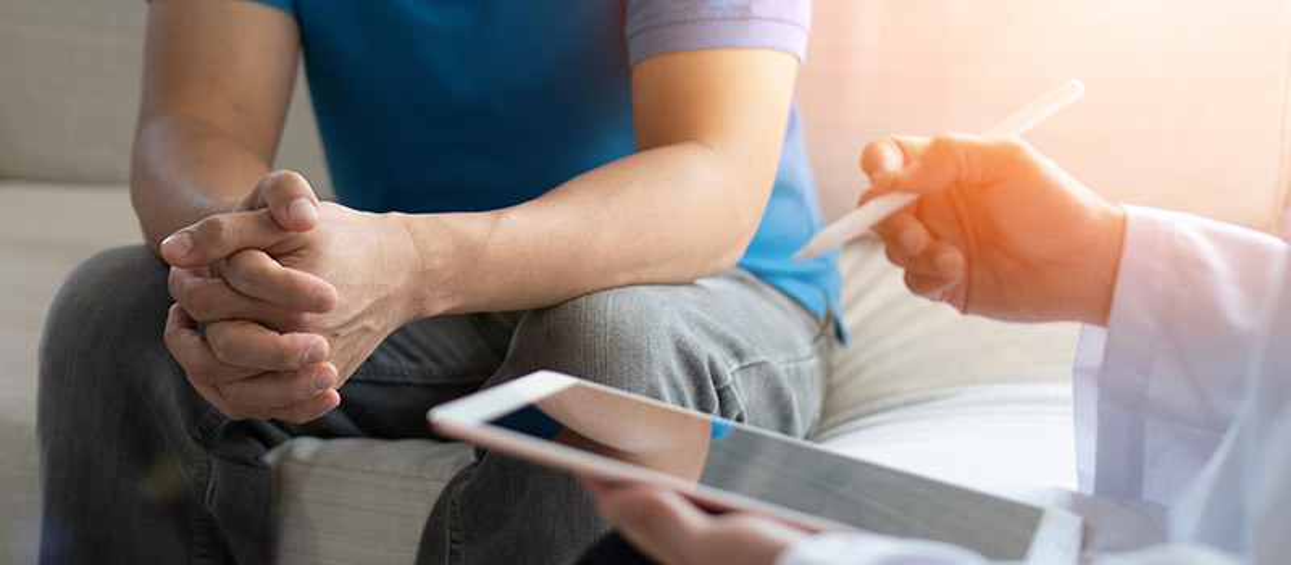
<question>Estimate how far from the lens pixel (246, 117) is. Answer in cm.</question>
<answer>92.6 centimetres</answer>
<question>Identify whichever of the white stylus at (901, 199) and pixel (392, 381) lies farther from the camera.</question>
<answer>Pixel (392, 381)</answer>
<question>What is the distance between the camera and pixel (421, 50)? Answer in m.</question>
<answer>0.923 metres</answer>
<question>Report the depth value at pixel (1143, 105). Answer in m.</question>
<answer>1.028 metres</answer>
